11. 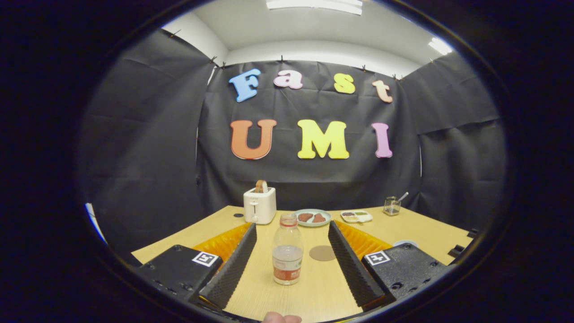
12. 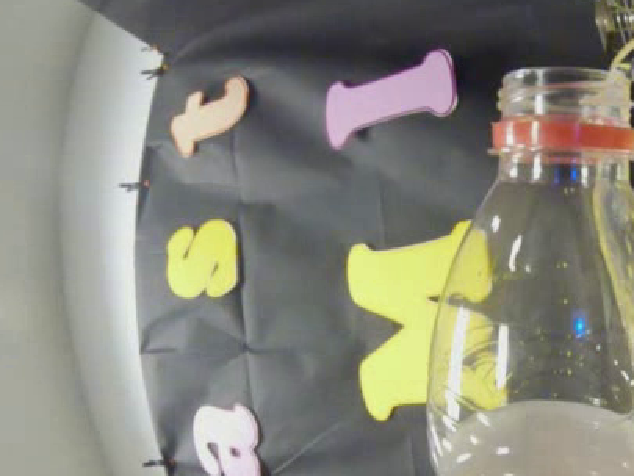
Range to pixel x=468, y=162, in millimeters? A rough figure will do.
844 mm
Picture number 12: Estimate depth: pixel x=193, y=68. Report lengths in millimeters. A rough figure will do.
1451 mm
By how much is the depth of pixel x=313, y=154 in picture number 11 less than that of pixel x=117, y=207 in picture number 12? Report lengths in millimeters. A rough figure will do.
715 mm
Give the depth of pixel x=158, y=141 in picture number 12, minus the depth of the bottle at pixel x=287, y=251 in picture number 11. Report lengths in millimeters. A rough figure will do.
1280 mm
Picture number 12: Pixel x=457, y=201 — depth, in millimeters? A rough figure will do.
847 mm
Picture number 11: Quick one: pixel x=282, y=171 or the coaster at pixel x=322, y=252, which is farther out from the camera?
pixel x=282, y=171
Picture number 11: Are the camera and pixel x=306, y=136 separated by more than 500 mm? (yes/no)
yes
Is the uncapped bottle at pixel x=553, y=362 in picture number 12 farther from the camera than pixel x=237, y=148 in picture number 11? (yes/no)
no
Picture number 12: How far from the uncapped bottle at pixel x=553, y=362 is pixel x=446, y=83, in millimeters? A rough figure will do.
907 mm
